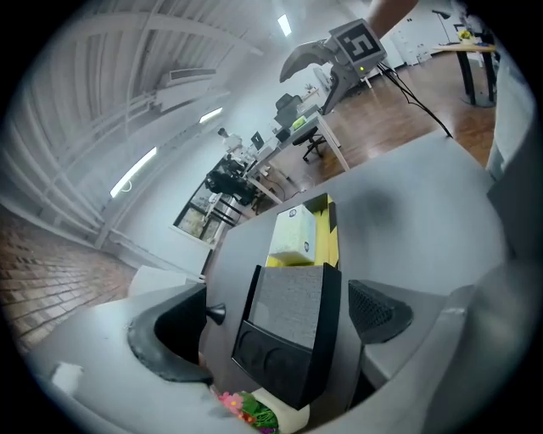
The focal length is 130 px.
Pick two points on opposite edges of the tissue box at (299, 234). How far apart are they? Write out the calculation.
Physical size: about 10.4 cm
Opposite edges: (273, 233), (315, 235)
Size in the image = sqrt((315 - 273)^2 + (235 - 233)^2) = 42 px
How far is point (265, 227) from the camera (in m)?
0.555
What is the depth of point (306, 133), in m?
1.692
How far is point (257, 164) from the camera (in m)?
1.458
